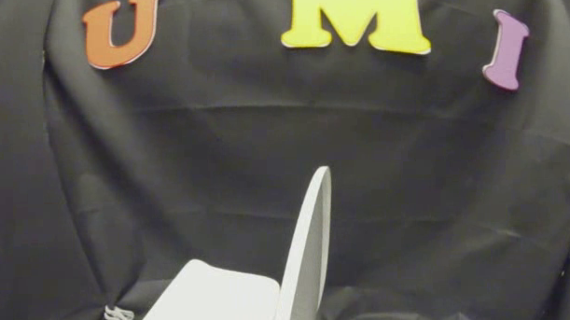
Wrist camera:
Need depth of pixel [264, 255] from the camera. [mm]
roughly 1078 millimetres
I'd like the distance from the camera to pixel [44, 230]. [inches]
roughly 32.9 inches
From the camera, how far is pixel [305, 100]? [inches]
roughly 33.8 inches
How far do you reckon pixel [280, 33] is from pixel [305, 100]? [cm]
roughly 24.7 centimetres
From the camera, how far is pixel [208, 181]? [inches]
roughly 40.2 inches
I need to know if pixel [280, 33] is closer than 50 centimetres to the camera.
no
